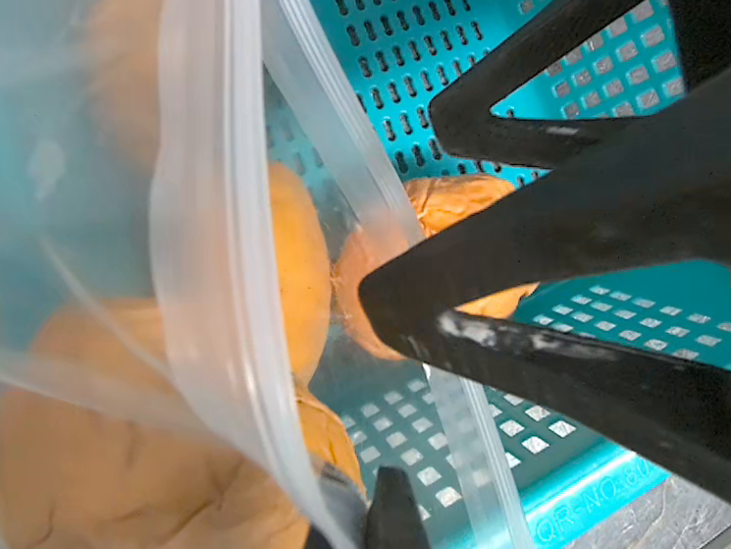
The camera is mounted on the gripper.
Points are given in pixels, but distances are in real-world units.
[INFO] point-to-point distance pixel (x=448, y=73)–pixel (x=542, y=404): 22.8 centimetres.
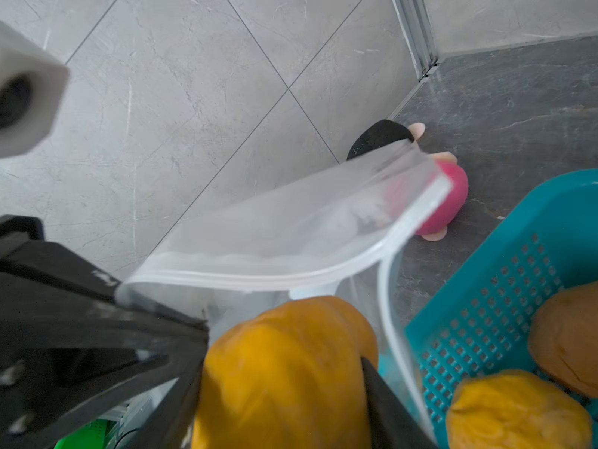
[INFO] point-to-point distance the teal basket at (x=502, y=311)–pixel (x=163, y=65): 50.9 centimetres.
